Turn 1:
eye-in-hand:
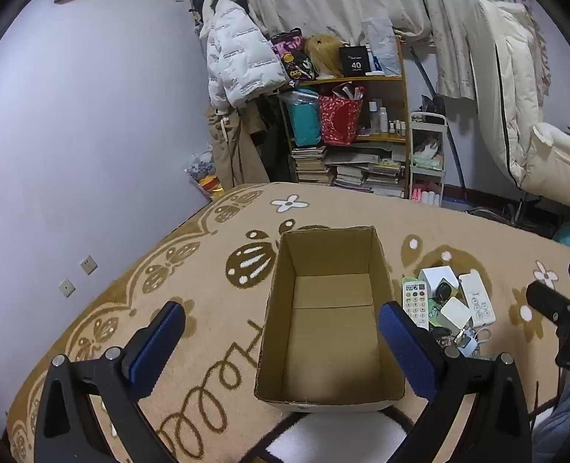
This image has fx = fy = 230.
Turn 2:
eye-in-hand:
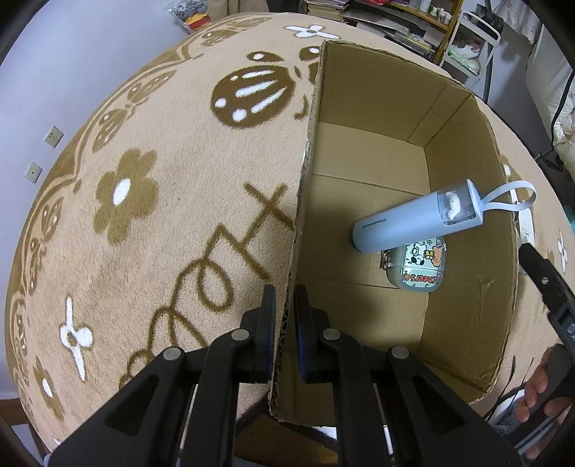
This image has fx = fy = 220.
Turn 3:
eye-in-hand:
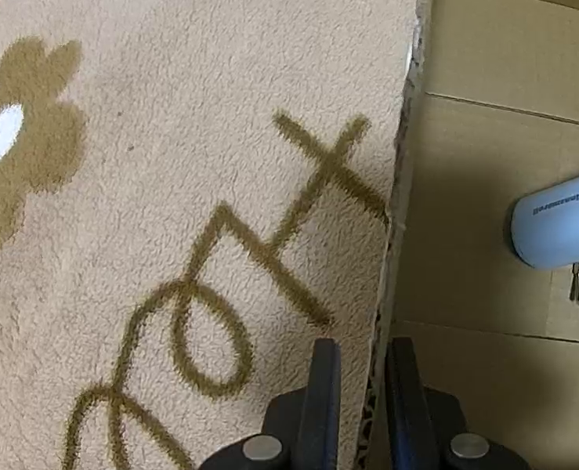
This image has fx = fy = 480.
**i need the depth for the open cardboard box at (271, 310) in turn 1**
The range from the camera to the open cardboard box at (271, 310) in turn 1 is 253 mm.

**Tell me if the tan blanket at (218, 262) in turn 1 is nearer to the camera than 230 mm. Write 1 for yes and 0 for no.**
0

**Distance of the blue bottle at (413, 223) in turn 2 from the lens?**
Along the camera's viewing axis, the blue bottle at (413, 223) in turn 2 is 130 mm out.

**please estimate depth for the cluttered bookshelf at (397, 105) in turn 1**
The cluttered bookshelf at (397, 105) in turn 1 sits 1002 mm from the camera.

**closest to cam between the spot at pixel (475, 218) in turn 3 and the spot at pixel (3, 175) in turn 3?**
Comparing the spot at pixel (475, 218) in turn 3 and the spot at pixel (3, 175) in turn 3, the smaller distance from the camera belongs to the spot at pixel (475, 218) in turn 3.

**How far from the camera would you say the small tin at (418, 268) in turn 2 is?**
The small tin at (418, 268) in turn 2 lies at roughly 157 mm from the camera.

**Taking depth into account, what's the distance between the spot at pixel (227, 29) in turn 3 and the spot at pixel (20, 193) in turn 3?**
distance from the spot at pixel (227, 29) in turn 3 to the spot at pixel (20, 193) in turn 3 is roughly 133 mm

